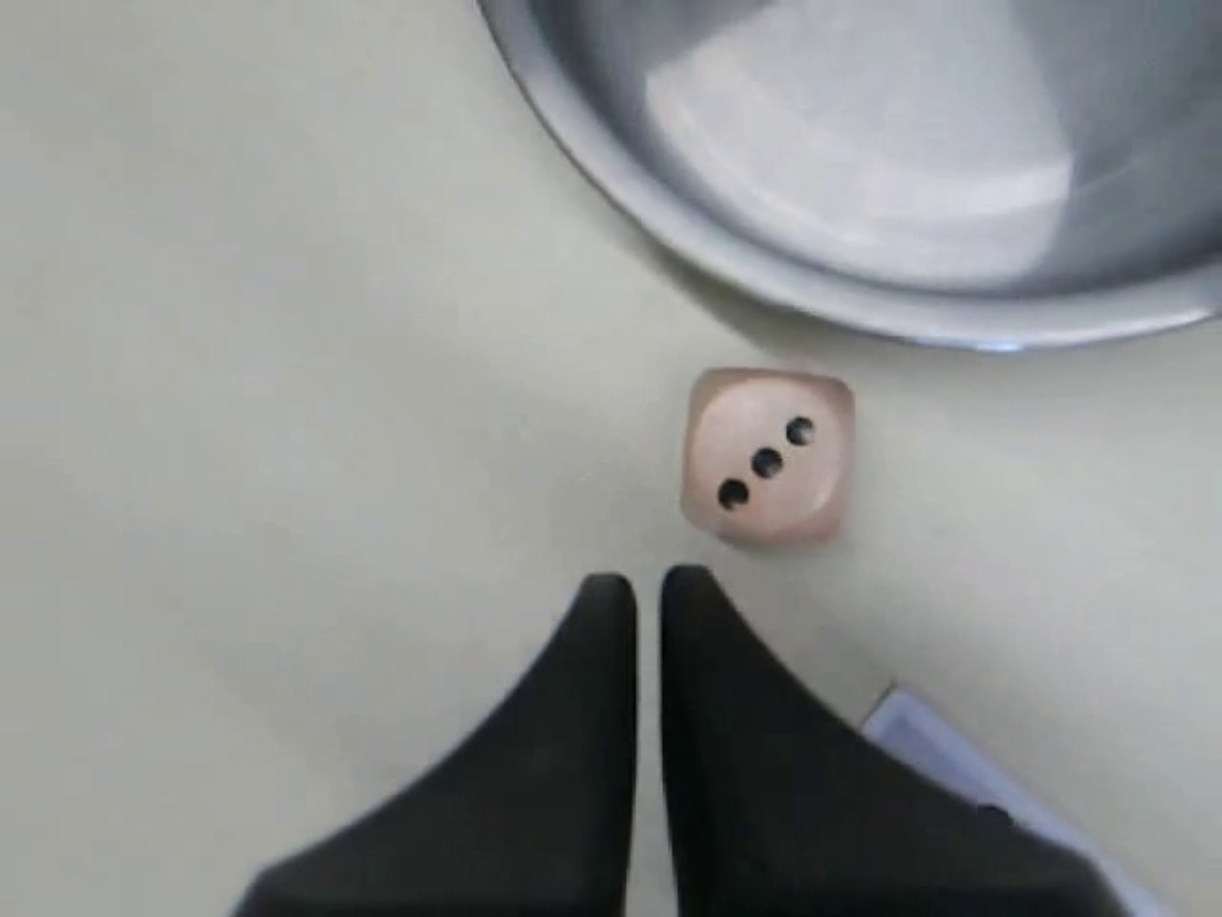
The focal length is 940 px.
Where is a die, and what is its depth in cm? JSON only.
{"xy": [770, 430], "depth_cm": 16.7}
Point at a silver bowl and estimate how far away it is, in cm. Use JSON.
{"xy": [965, 172], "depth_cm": 18.7}
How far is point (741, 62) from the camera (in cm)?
19.5
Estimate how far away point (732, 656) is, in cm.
9.2
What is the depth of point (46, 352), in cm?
22.7
